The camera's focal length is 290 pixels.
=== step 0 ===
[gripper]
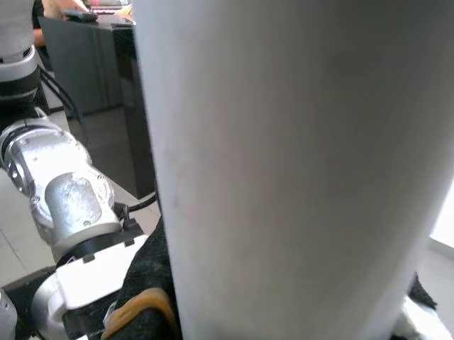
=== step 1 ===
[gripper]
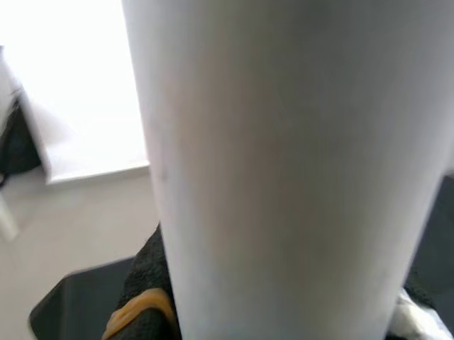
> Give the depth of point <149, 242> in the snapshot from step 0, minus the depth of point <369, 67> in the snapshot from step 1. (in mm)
36 millimetres
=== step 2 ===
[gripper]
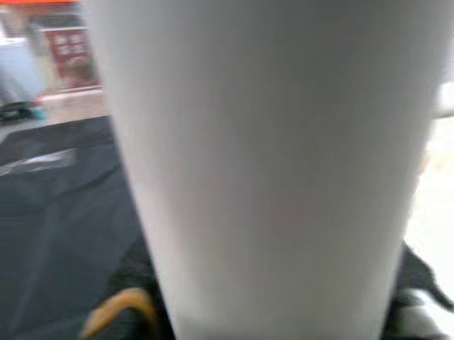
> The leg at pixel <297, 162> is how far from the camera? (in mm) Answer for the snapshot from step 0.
45 millimetres
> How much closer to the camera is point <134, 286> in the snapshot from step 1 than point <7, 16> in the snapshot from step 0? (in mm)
190 millimetres
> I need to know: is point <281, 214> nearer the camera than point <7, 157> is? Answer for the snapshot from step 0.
yes
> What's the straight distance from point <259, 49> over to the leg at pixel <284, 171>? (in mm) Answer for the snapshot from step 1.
18 millimetres
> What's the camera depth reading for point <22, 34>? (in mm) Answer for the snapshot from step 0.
277 millimetres
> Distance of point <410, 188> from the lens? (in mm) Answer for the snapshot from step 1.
50 millimetres
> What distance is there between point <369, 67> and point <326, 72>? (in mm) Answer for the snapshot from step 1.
6 millimetres
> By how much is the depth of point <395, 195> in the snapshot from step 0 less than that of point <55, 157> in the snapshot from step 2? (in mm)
449 millimetres
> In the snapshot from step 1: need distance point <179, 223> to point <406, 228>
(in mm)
45 millimetres
